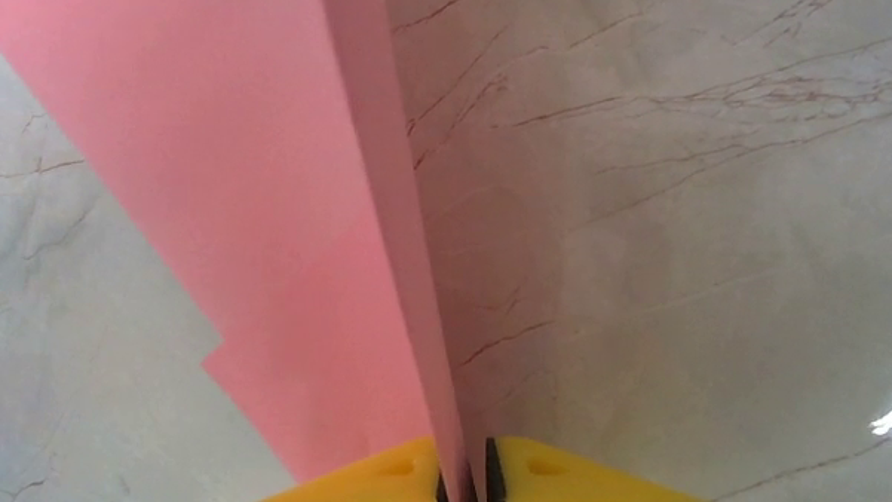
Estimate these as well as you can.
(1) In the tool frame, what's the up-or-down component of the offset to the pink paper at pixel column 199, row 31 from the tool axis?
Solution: Target offset 60 mm up.
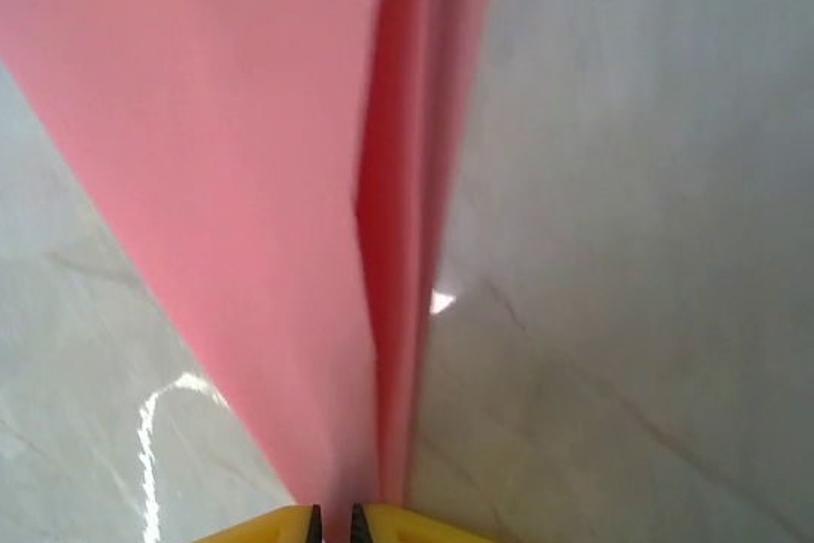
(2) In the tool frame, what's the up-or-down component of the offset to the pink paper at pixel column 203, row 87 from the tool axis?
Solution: Target offset 65 mm up.
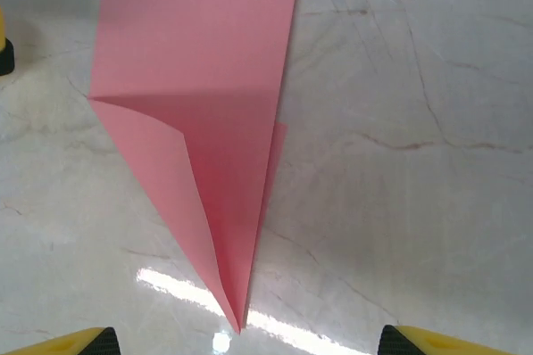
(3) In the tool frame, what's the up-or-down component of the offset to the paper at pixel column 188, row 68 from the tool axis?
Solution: Target offset 62 mm up.
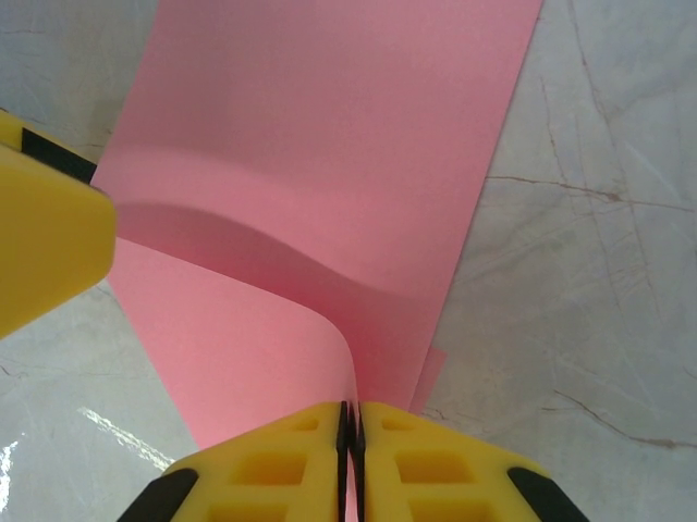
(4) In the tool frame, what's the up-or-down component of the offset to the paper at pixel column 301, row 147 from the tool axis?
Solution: Target offset 51 mm up.
